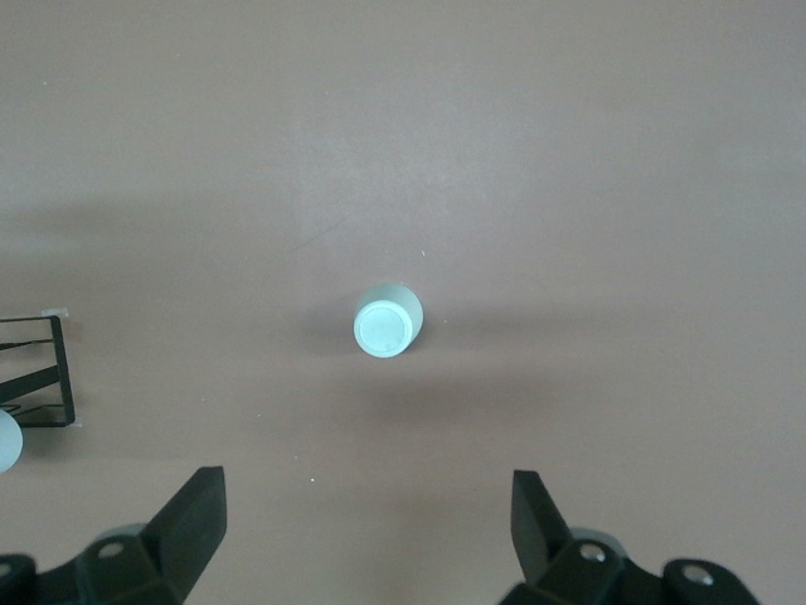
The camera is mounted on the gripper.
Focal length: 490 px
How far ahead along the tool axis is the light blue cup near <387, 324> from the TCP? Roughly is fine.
Looks like 30cm.
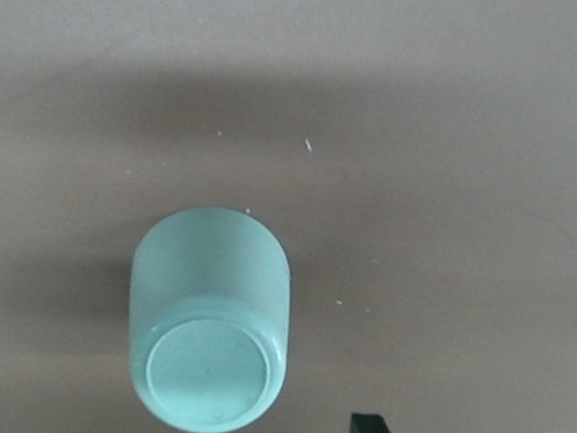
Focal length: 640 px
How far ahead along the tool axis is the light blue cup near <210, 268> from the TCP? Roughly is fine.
Looks like 9cm.
